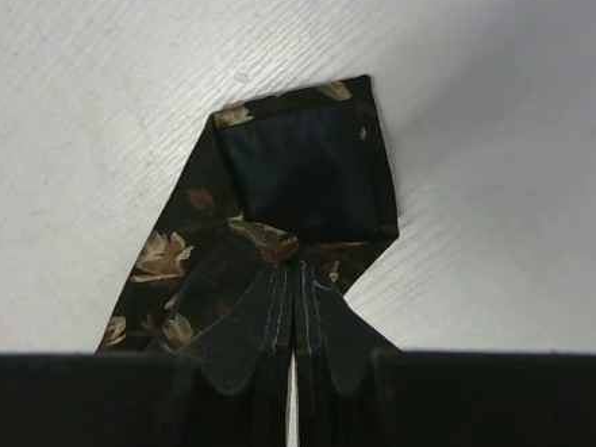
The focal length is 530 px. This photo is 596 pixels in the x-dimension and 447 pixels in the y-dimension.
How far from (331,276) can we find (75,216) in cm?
11.1

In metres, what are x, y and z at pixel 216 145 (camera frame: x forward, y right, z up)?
(0.191, -0.029, 0.028)

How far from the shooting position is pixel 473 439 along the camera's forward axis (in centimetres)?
2.9

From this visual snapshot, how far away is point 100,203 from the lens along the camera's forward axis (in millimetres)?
218

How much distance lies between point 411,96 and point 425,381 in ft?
0.519

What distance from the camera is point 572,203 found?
0.182 m

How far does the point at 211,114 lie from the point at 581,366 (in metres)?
0.169

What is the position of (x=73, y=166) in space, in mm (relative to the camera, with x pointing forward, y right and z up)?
(214, -91, 23)

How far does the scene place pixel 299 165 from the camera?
19.1 centimetres

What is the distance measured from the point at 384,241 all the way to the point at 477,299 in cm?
4.3

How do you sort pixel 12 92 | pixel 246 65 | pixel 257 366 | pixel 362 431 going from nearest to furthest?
pixel 362 431 → pixel 257 366 → pixel 246 65 → pixel 12 92

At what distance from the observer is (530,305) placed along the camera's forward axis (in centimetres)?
20.0

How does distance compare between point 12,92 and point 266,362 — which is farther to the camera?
point 12,92

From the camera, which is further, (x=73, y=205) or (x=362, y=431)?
(x=73, y=205)

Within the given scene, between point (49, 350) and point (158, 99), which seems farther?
point (49, 350)

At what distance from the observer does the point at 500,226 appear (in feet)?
0.622

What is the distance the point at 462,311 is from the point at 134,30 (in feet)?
0.528

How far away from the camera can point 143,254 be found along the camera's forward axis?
0.220 meters

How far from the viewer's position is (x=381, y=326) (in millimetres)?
215

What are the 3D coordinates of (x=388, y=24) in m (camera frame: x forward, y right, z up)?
(0.170, 0.030, 0.065)

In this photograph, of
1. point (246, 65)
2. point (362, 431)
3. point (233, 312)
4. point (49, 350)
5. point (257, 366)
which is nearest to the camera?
point (362, 431)

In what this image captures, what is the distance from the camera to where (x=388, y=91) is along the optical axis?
0.178 metres
